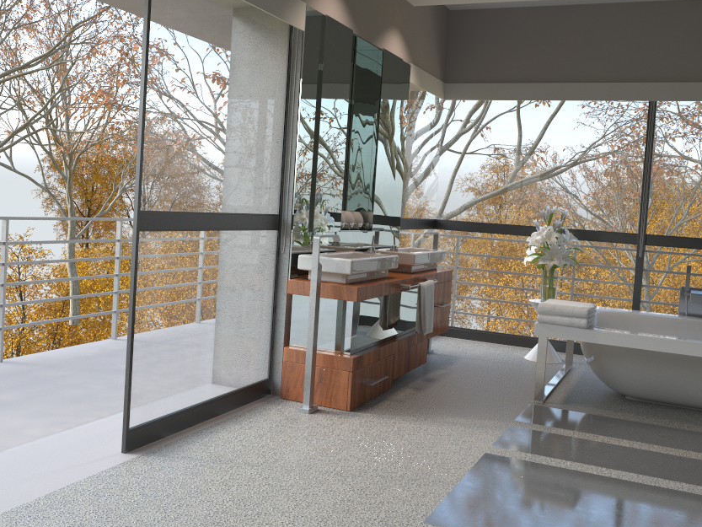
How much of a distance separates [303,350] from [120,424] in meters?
1.09

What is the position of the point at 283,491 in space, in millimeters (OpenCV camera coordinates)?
(-271, 916, 3049)

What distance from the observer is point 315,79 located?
177 inches

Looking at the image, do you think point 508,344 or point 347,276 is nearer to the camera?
point 347,276

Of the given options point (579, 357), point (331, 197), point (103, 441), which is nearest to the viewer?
point (103, 441)

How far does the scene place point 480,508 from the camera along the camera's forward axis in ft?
9.83

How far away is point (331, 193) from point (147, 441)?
1992mm

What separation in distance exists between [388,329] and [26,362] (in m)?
2.38

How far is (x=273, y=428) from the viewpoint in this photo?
3860 millimetres

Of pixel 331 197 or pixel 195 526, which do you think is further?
pixel 331 197

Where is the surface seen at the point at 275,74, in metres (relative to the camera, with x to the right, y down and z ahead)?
(-0.73, -1.83, 7.19)

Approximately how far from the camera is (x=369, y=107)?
214 inches

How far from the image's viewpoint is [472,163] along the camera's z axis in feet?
29.6

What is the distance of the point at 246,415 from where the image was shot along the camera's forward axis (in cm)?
407

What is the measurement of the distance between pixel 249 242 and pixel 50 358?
7.05 feet

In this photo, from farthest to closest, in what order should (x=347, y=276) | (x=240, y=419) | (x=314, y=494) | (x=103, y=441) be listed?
1. (x=347, y=276)
2. (x=240, y=419)
3. (x=103, y=441)
4. (x=314, y=494)

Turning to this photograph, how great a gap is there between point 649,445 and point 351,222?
93.8 inches

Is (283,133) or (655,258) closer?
(283,133)

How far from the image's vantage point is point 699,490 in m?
3.35

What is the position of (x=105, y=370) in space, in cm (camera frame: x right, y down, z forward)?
(-158, 69, 486)

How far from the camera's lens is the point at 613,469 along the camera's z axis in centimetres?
356

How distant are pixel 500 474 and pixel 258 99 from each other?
4852 mm

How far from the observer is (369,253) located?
491cm
